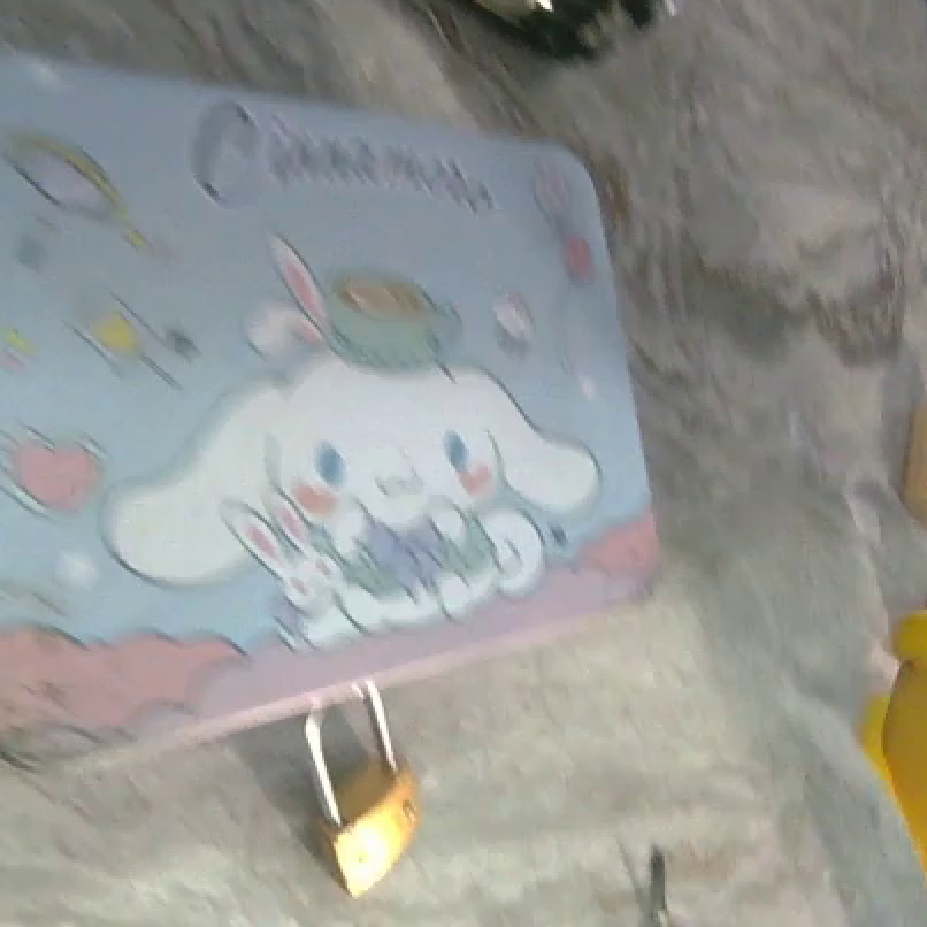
1. Supposing the image were spun a quarter turn twice, would the padlock at <366, 826> lie to the left or right of the key at <656, 884>?
right
2. Which way should a wrist camera swing, left or right, to re-center its view from the key at <656, 884> to the padlock at <366, 826>?
left
